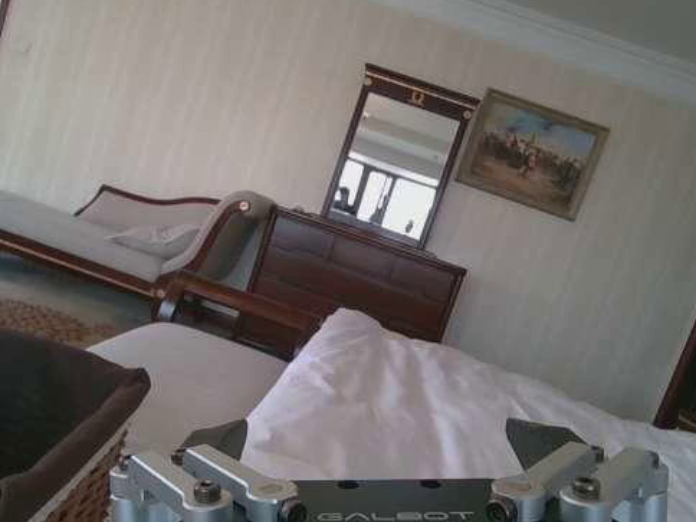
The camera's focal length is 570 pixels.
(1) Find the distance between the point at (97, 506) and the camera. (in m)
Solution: Around 0.518 m
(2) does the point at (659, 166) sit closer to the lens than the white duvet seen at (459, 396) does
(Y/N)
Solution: N
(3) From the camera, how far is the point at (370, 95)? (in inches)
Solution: Around 140.2 in
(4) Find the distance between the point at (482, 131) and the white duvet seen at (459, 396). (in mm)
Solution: Around 2759 mm
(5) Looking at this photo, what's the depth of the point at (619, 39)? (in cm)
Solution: Around 347.3 cm
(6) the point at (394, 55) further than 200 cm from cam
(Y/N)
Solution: Y
